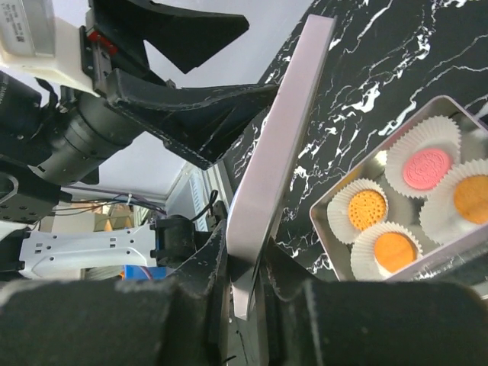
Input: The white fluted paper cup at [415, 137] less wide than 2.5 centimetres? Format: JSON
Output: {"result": false}
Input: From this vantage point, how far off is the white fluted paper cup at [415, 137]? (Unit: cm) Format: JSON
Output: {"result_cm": 30.1}
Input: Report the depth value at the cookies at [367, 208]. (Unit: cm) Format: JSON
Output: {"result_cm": 34.5}
